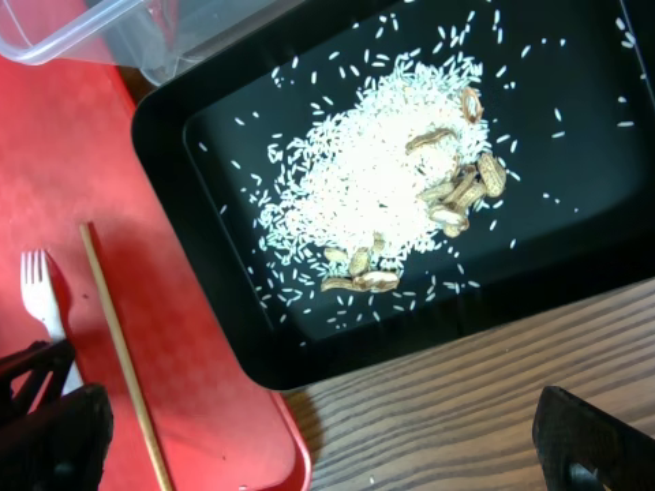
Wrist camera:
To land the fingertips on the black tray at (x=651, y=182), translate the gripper 17.3 cm to the right, 0.5 cm up and 15.4 cm forward.
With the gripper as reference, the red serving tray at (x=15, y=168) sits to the left.
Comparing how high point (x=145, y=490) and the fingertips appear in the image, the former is lower.
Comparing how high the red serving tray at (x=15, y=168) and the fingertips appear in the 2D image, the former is higher.
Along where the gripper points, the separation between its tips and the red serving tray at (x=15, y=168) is 23.5 cm.
